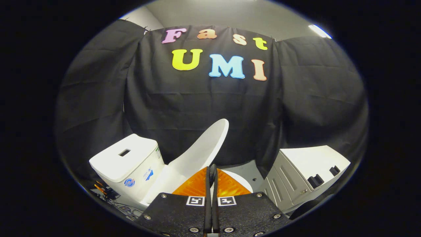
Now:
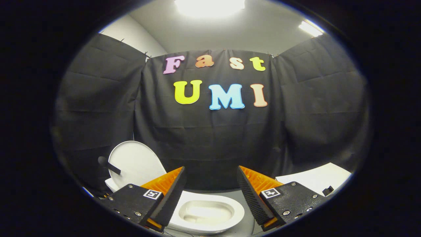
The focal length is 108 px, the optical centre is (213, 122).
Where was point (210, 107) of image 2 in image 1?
[210, 74]
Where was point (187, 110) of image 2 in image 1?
[184, 76]
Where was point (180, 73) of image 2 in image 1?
[180, 43]
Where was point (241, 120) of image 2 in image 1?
[241, 89]
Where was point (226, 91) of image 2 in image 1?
[227, 61]
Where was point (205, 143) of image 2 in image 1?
[202, 111]
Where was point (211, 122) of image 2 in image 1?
[210, 89]
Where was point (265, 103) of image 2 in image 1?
[264, 78]
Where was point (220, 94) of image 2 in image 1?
[221, 63]
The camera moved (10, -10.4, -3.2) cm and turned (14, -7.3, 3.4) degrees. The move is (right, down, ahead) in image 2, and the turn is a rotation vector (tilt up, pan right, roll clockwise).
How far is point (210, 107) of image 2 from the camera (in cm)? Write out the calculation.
Match in image 1: (210, 74)
Lens distortion: too large to triangulate
Depth ~ 108.7 cm
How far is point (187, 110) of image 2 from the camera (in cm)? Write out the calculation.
Match in image 1: (184, 76)
Lens distortion: too large to triangulate
Depth ~ 110.1 cm
